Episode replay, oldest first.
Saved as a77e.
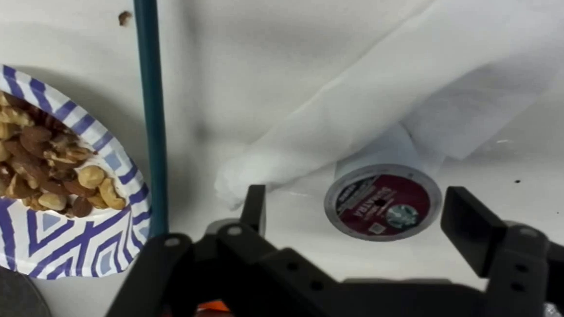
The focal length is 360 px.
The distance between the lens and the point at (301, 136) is 16 cm.
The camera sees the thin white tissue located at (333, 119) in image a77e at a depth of 16 cm.
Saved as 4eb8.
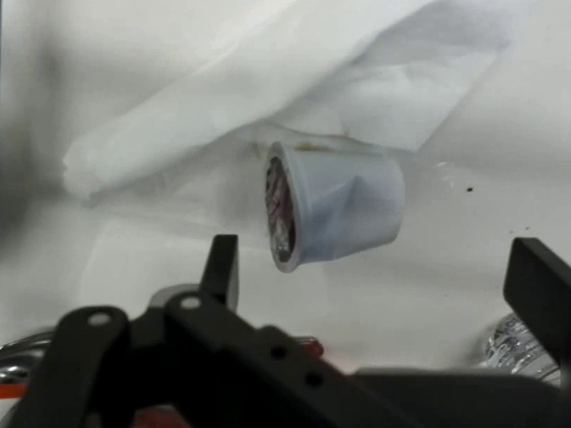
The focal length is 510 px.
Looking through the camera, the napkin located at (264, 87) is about 16 cm away.
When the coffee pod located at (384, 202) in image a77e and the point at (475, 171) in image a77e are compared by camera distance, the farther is the point at (475, 171) in image a77e.
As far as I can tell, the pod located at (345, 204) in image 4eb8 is 18 cm from the camera.
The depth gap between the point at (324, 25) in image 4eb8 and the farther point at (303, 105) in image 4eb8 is 4 cm.
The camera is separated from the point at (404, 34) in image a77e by 15 cm.
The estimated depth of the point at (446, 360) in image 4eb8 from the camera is 31 cm.
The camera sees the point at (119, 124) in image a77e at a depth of 21 cm.
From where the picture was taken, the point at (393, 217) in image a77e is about 16 cm away.
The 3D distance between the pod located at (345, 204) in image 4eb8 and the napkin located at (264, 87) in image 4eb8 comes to 5 cm.
